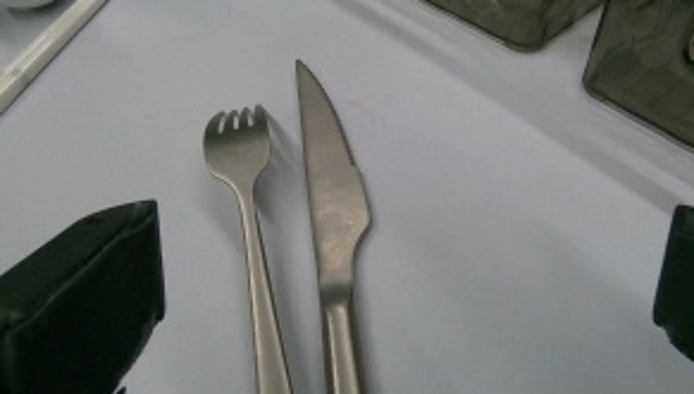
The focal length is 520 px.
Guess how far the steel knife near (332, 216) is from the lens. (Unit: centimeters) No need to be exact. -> 18 cm.
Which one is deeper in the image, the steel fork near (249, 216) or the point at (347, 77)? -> The point at (347, 77).
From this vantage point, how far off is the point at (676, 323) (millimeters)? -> 84 mm.
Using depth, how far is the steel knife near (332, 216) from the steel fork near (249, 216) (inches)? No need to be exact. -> 1 in.
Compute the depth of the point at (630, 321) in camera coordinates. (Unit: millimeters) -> 152 mm.
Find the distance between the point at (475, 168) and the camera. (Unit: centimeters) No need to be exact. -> 19 cm.
